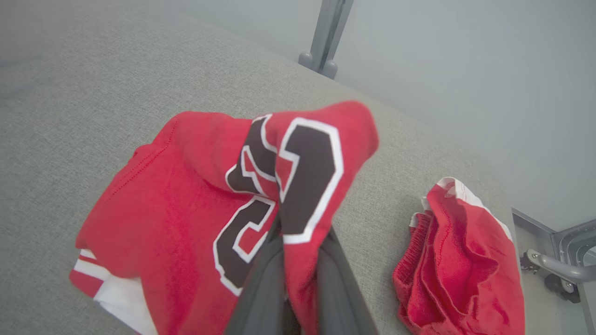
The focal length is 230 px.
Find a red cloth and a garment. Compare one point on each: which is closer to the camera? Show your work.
Red cloth: at (456, 275), depth ≈ 19.1 cm
Garment: at (226, 170), depth ≈ 12.3 cm
Compare the depths: 12.3 < 19.1
Closer: garment
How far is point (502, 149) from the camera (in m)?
0.619
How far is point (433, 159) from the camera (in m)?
0.332
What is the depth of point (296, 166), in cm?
7.2
